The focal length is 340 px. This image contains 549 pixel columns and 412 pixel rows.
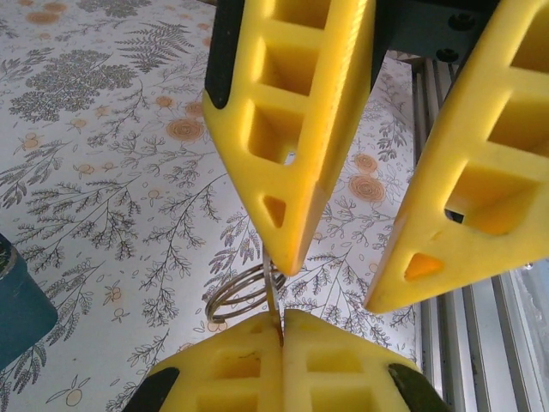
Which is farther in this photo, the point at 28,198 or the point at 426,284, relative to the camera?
the point at 28,198

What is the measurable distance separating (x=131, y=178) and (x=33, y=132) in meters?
0.113

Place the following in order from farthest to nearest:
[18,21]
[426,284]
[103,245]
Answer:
[18,21] > [103,245] > [426,284]

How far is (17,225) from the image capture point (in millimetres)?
253

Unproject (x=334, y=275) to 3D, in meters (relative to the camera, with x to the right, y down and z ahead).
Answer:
(0.047, 0.056, 0.273)

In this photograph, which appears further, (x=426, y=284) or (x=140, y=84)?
(x=140, y=84)

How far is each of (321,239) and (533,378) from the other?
7.38 inches

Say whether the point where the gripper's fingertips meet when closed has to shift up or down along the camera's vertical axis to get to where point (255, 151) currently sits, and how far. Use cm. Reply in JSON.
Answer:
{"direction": "up", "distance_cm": 4.6}

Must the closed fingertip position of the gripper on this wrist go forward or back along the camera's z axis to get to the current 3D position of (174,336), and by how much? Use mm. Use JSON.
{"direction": "forward", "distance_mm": 127}

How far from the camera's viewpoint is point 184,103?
0.390 metres

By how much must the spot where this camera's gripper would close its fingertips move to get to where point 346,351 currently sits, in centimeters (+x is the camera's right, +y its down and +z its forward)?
(1.3, -0.3, -2.3)

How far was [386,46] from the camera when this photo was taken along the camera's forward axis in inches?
3.91

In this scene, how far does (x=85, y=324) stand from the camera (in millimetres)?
216

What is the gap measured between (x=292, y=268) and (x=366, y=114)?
41.6 cm

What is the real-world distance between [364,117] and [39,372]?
412 mm

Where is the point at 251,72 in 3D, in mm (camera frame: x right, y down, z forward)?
(-5, -24, 61)

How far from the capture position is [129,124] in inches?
13.76

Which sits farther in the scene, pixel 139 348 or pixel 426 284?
pixel 139 348

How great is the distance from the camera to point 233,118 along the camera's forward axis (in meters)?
0.064

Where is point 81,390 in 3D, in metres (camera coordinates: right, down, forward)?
(-0.114, 0.107, 0.192)

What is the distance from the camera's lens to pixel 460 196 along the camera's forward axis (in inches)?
2.52

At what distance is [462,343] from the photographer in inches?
9.95

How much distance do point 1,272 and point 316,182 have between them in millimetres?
169

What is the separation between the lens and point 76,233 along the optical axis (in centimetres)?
25.7

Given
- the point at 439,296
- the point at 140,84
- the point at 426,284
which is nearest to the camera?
the point at 426,284

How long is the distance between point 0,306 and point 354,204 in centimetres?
27.5

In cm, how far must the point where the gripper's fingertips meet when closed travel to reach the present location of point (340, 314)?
17.1
